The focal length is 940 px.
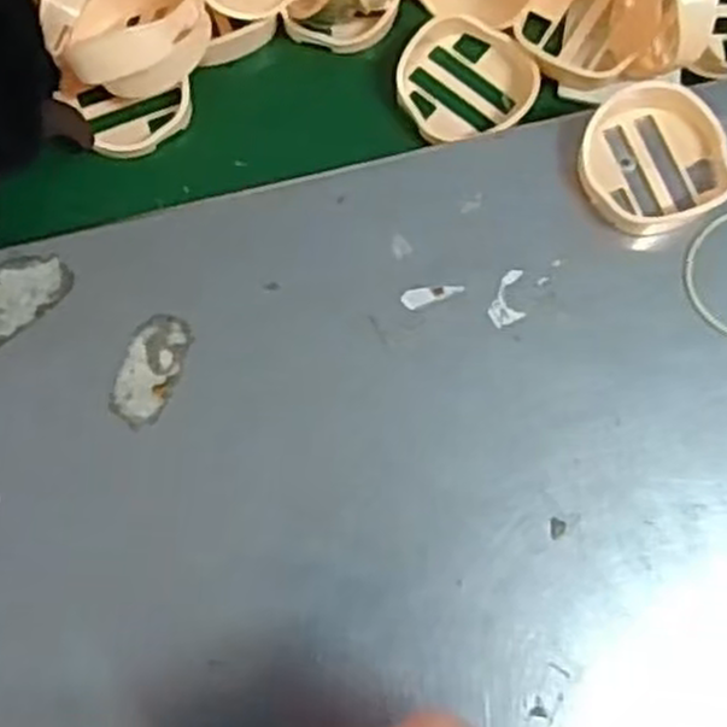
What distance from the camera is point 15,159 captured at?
1.201ft

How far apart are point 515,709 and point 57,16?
1.017 feet

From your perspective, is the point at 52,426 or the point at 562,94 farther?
the point at 562,94

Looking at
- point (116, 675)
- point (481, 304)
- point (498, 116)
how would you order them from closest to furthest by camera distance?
point (116, 675) → point (481, 304) → point (498, 116)

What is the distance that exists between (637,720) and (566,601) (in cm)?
4.5

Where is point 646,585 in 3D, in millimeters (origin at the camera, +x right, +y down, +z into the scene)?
(100, 79, 345)

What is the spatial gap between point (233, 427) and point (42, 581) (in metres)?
0.086

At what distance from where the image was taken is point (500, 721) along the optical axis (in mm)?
331

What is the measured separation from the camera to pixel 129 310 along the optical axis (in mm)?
353

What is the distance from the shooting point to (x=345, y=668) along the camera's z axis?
1.094 feet

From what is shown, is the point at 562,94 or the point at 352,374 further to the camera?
the point at 562,94

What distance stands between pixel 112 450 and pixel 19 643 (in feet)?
0.240

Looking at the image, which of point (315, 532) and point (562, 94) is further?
point (562, 94)

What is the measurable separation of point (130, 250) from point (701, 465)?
22.9cm

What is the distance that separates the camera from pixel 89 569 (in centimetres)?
33.5

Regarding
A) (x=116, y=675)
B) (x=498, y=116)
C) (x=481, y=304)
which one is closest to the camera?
(x=116, y=675)

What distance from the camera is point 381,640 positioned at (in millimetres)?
335

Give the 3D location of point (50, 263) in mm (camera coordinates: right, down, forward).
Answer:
(-122, -39, 358)

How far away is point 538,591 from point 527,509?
29 millimetres

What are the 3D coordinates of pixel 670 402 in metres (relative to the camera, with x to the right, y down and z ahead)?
(0.114, 0.014, 0.357)

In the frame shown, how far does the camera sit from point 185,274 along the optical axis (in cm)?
35.7

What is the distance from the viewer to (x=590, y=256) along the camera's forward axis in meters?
0.368

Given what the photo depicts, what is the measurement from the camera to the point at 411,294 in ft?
1.182
